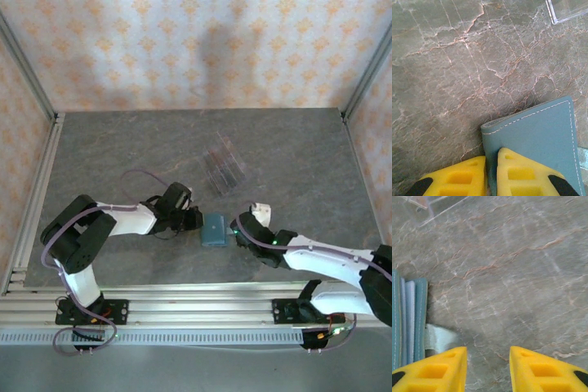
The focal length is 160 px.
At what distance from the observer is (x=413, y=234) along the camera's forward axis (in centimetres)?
16.8

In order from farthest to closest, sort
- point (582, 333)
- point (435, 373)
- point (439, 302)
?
point (439, 302) > point (582, 333) > point (435, 373)

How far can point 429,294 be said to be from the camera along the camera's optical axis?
151 millimetres

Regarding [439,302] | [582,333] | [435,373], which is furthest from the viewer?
[439,302]

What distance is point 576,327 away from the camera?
0.124 metres

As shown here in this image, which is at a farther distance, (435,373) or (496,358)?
(496,358)

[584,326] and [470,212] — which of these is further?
[470,212]

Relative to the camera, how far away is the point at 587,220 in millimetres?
139

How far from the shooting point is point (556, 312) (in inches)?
5.06

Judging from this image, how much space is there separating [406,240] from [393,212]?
0.143 ft

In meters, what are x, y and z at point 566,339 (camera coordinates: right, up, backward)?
(0.059, -0.034, -0.123)

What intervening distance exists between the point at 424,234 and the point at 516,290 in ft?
0.363

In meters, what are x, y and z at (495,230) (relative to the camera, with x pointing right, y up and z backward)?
(0.005, 0.060, -0.152)

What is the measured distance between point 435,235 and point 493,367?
0.135 m

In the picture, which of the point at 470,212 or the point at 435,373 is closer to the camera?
the point at 435,373

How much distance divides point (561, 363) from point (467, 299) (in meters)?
0.092

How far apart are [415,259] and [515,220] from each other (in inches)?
4.12

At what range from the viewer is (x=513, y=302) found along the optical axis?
0.136 meters

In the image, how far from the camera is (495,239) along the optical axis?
150 mm

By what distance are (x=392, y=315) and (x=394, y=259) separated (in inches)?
2.57

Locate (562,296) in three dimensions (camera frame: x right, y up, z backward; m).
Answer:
(0.058, -0.002, -0.130)

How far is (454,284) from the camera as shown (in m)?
0.148

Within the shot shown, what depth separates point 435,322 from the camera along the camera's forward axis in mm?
144
